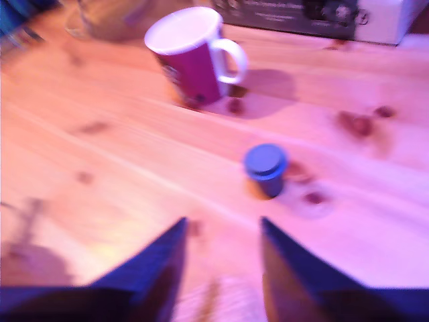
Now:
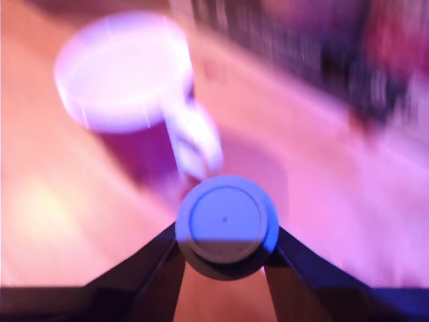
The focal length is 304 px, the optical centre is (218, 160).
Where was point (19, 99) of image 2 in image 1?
[105, 87]
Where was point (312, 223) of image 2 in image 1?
[314, 98]
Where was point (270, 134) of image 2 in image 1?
[278, 61]
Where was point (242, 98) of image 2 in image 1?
[255, 47]
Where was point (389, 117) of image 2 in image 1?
[354, 22]
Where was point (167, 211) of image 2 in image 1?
[217, 116]
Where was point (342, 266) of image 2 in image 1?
[337, 114]
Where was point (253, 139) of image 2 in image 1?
[266, 66]
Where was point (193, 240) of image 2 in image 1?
moved
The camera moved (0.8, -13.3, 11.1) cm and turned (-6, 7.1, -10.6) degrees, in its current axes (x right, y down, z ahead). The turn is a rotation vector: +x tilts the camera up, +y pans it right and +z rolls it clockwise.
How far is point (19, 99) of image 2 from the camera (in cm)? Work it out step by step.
In image 1: (105, 87)
Lens distortion: small
Without the rotation = (105, 87) rotated by (6, -7.1, 10.6) degrees = (75, 22)
Parallax in y = 22 − 99 = -77 px
Pixels from centre = 22 − 160 = -138 px
Depth = (focal length × move down − pixels from centre × move ahead) / parallax = (304 × (-13.3) − (-138) × 11.1) / (-77) = (-4043.2 − (-1531.8)) / (-77) = -2511.4 / (-77) = 32.6 cm
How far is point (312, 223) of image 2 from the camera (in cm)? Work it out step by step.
In image 1: (314, 98)
Lens distortion: small
Without the rotation = (314, 98) rotated by (6, -7.1, 10.6) degrees = (288, 82)
Parallax in y = 82 − 223 = -141 px
Pixels from centre = 82 − 160 = -78 px
Depth = (focal length × move down − pixels from centre × move ahead) / parallax = (304 × (-13.3) − (-78) × 11.1) / (-141) = (-4043.2 − (-865.8)) / (-141) = -3177.4 / (-141) = 22.5 cm
